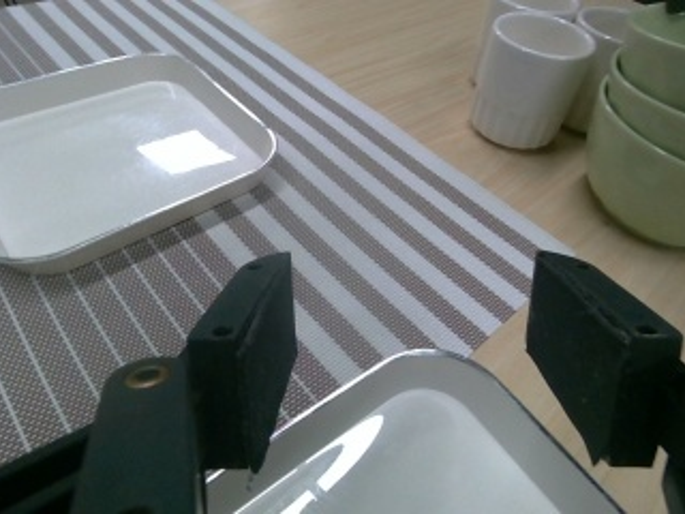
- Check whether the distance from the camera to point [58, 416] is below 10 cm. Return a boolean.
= False
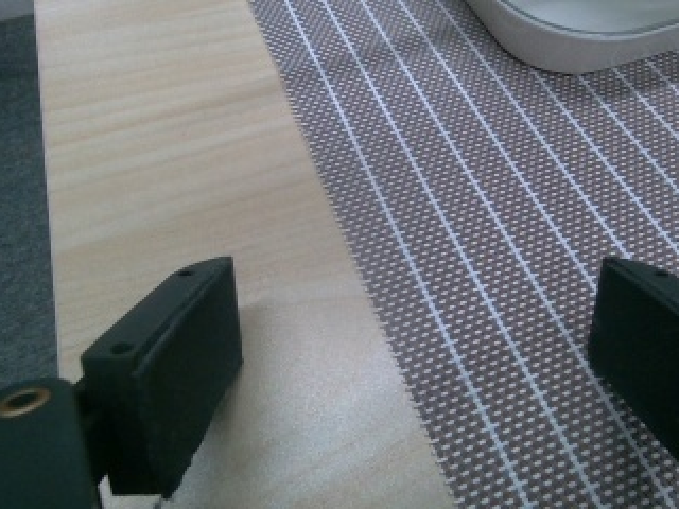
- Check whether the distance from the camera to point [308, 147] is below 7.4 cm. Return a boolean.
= False
